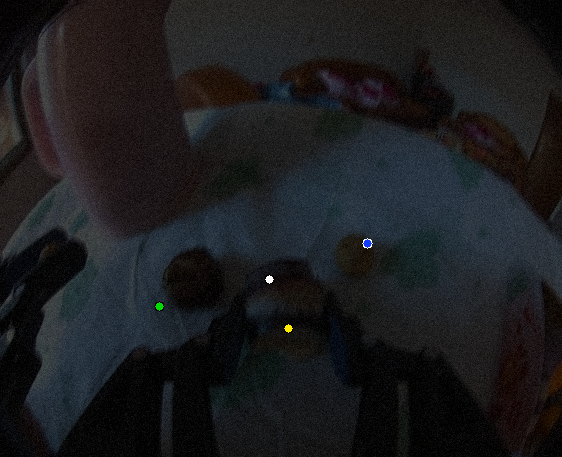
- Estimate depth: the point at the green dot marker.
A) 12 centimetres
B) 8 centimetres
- A) 12 centimetres
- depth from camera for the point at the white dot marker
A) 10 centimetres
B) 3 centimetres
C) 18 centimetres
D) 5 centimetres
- A) 10 centimetres
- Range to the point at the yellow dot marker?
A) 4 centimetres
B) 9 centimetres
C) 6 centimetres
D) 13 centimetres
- B) 9 centimetres
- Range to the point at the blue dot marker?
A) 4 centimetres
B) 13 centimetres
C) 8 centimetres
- B) 13 centimetres
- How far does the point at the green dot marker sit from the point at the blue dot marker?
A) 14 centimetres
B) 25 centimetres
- A) 14 centimetres
